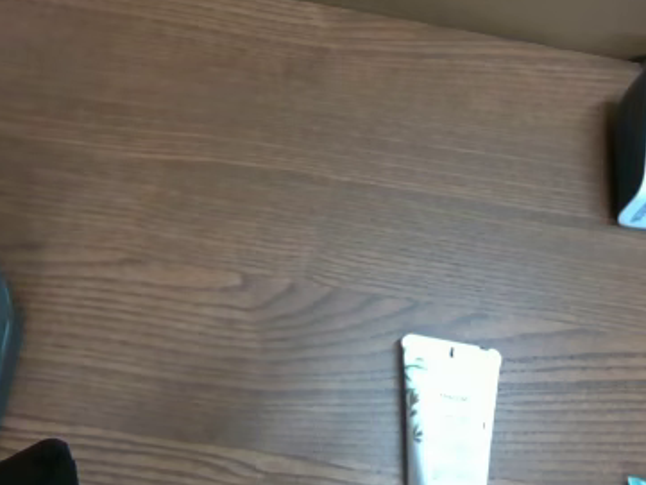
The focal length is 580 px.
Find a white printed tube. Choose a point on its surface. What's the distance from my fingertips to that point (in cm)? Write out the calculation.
Where the fingertips would meet: pixel (367, 474), depth: about 9.5 cm
White printed tube: pixel (448, 367), depth: about 41.9 cm
Forward = object depth - fingertip depth = 41.9 - 9.5 = 32.4 cm
Right of the fingertips: about 5.5 cm
Down from the fingertips: about 3.8 cm
Total distance = sqrt(forward^2 + right^2 + down^2) = sqrt(32.4^2 + 5.5^2 + 3.8^2) = 33.1 cm
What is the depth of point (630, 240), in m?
0.478
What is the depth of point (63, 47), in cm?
47.6
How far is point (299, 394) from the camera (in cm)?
41.4
